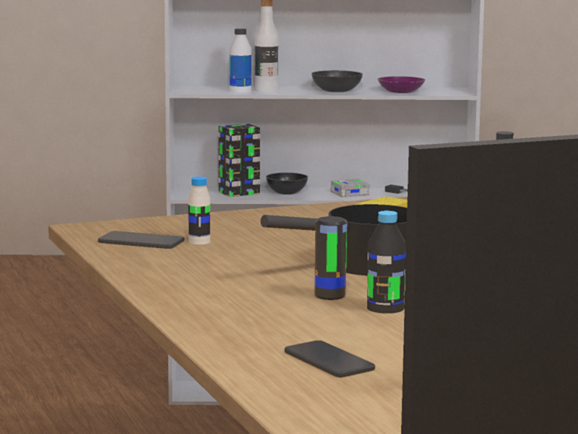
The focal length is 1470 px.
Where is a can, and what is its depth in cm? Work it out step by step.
Position in the image: (330, 257)
Edge pixels: (330, 299), (331, 216)
Apparent size = √((331 − 330)² + (299 − 216)²) = 83 px
Actual size ≈ 14.0 cm
Depth = focal length × actual size / apparent size = 1470 × 14.0 / 83 = 248.0 cm
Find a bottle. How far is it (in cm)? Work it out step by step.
Position in the image: (386, 267)
Edge pixels: (385, 313), (387, 211)
Apparent size = √((387 − 385)² + (313 − 211)²) = 102 px
Actual size ≈ 16.7 cm
Depth = focal length × actual size / apparent size = 1470 × 16.7 / 102 = 240.7 cm
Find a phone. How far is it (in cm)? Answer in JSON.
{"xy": [329, 358], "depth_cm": 213.8}
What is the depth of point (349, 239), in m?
2.62
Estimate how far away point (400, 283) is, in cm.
238.9
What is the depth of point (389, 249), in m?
2.37
